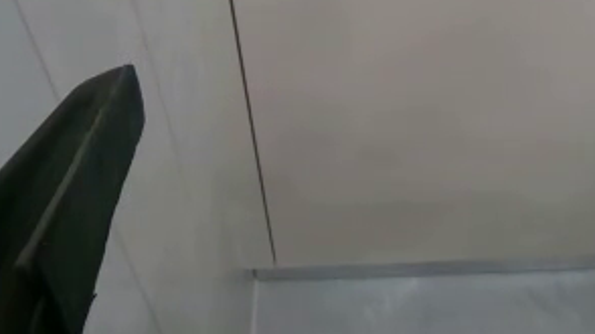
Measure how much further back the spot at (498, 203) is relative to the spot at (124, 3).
32.2 cm
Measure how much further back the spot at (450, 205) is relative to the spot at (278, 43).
15.7 cm
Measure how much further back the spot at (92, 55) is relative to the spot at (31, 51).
5.7 cm
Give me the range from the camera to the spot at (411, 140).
57.9 cm
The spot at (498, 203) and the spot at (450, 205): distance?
4.8 cm
